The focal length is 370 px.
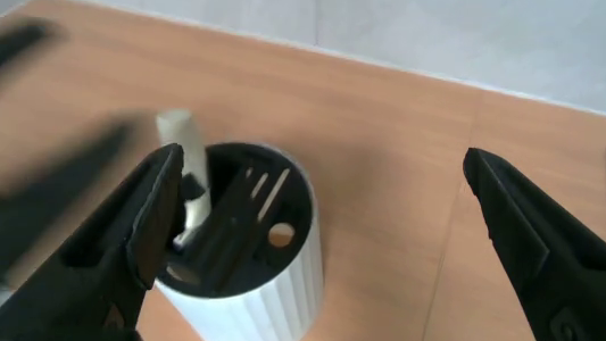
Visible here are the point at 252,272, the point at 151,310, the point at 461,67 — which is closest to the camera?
the point at 252,272

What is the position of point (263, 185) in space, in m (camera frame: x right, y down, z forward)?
(-0.035, 0.013, 0.321)

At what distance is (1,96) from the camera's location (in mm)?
767

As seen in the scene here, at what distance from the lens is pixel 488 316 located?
1.440ft

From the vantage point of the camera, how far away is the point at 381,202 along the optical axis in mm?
548

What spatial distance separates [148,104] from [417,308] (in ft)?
1.99

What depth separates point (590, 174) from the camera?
56.9 centimetres

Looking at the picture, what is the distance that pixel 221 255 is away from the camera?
28.9cm

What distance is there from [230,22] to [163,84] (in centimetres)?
19.4

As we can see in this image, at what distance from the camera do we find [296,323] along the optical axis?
1.224 ft

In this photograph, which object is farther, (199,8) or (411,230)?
(199,8)

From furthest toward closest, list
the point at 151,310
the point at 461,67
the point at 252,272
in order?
1. the point at 461,67
2. the point at 151,310
3. the point at 252,272

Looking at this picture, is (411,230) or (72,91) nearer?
(411,230)

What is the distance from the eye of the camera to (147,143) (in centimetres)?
63.9

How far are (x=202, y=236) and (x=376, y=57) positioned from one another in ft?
1.73

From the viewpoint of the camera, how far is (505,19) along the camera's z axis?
0.55 m

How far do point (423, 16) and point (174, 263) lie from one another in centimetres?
54.0

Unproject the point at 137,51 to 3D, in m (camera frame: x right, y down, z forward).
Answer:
(-0.374, -0.268, 0.826)

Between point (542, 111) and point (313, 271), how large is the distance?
51.0cm

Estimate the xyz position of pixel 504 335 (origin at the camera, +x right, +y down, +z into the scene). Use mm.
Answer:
(228, 188, 424)

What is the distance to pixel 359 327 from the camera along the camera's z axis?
436 mm

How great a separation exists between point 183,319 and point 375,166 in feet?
1.15

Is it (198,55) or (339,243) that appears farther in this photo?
(198,55)
